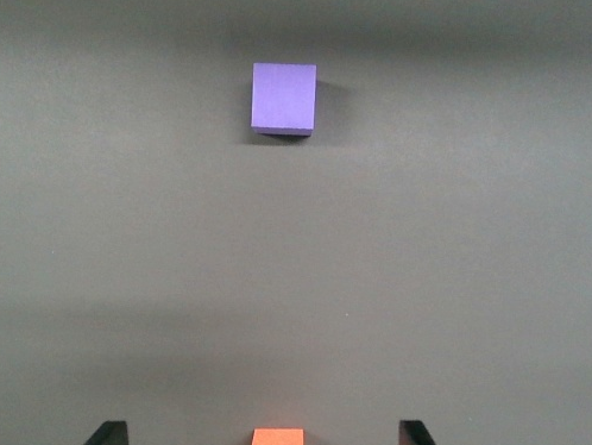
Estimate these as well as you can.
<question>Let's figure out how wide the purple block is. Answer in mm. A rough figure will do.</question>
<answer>60</answer>
